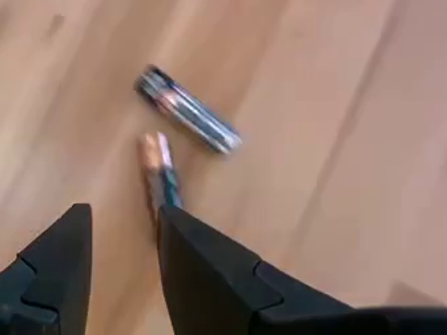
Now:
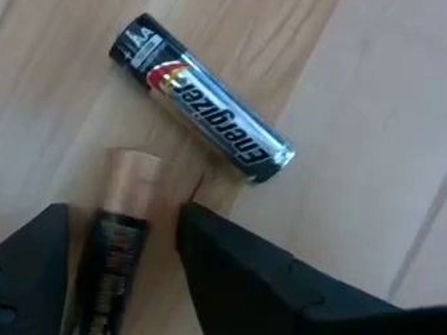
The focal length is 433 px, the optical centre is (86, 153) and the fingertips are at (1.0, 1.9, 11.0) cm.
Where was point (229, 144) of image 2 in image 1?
[205, 136]
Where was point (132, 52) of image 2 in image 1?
[148, 87]
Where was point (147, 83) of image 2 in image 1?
[157, 103]
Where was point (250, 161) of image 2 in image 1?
[218, 145]
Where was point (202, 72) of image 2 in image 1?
[188, 98]
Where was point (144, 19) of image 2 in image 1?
[154, 68]
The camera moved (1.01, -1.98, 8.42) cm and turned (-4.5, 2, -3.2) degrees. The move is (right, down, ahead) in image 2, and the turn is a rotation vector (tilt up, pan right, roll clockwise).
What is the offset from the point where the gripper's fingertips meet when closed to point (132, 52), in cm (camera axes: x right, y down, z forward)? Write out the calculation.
In image 1: (148, 87)
Lens distortion: small
Corrected for the turn = (148, 87) rotated by (4.5, -2, 3.2) degrees = (138, 55)
Disparity in x = 138 - 132 = 6 px, too small to triangulate
Depth ≈ 9.1 cm
Right of the camera = (x - centre x) × depth / focal length = (132 - 86) × 9.1 / 433 = 1.0 cm
Down from the camera = (y - centre y) × depth / focal length = (52 - 153) × 9.1 / 433 = -2.1 cm
From the fingertips = (right, down, depth) - fingertips = (1.0, -2.1, 9.1) - (1.0, 1.9, 11.0) = (0.0, -4.0, -1.9) cm
Between the fingers? no
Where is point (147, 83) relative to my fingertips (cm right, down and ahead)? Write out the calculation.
In image 1: (157, 103)
Lens distortion: small, but the parallax is too slight for a reliable depth
Depth ≈ 9.2 cm
Right of the camera = (x - centre x) × depth / focal length = (147 - 86) × 9.2 / 433 = 1.3 cm
Down from the camera = (y - centre y) × depth / focal length = (83 - 153) × 9.2 / 433 = -1.5 cm
From the fingertips = (right, down, depth) - fingertips = (1.3, -1.5, 9.2) - (1.0, 1.9, 11.0) = (0.3, -3.4, -1.8) cm
Between the fingers? no
